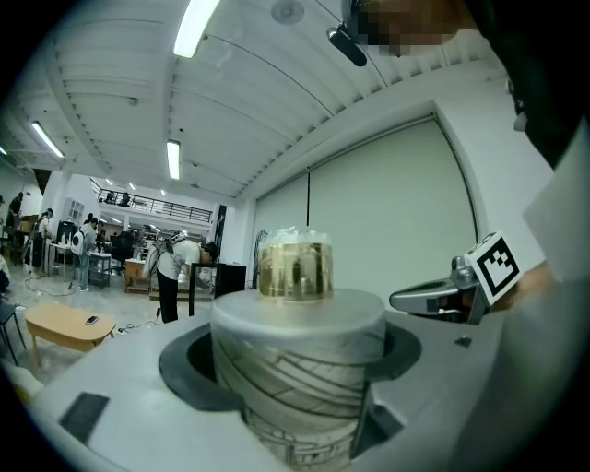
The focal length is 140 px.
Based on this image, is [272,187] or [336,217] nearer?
[336,217]

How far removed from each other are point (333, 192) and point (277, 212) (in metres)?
1.25

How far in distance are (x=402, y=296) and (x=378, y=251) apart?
1.21 meters

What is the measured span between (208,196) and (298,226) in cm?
317.4

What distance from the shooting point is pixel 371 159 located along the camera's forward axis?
130.5 centimetres

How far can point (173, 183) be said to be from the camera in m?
2.97

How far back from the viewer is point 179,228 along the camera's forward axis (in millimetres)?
7252

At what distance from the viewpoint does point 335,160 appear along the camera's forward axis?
1696 mm

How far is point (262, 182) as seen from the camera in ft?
8.97

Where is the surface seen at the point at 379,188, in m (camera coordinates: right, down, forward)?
(0.851, -0.482, 1.233)

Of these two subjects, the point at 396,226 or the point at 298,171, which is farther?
the point at 298,171

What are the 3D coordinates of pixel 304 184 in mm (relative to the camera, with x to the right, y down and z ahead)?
(159, -813, 2110)

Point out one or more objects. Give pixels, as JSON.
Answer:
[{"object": "container", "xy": [297, 363]}]

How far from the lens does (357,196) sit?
142.1 cm

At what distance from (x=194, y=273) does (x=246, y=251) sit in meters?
1.84

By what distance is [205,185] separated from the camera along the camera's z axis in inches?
129.40

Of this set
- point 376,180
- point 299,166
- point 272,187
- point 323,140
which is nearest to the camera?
point 376,180

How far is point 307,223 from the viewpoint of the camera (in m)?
1.96
